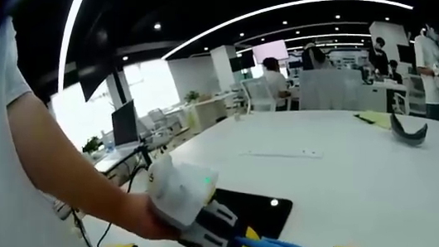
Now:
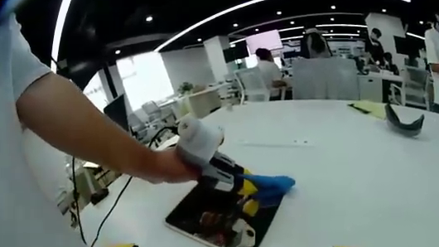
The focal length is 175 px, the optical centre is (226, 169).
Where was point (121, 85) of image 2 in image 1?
[128, 92]
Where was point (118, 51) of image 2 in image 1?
[125, 58]
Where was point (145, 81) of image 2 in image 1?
[152, 89]
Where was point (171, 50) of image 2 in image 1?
[178, 59]
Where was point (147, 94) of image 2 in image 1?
[153, 102]
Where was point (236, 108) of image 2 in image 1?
[243, 117]
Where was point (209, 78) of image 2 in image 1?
[215, 87]
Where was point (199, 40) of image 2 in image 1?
[205, 49]
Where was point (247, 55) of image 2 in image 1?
[253, 64]
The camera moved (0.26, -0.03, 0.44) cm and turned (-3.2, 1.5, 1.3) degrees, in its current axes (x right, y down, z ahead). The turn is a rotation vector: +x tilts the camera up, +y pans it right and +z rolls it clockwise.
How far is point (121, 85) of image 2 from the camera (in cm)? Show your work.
Match in image 1: (128, 92)
Lens distortion: too large to triangulate
Depth by eye ≈ 367.5 cm
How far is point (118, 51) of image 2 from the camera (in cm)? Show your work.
Match in image 1: (125, 58)
Lens distortion: too large to triangulate
Depth by eye ≈ 324.2 cm
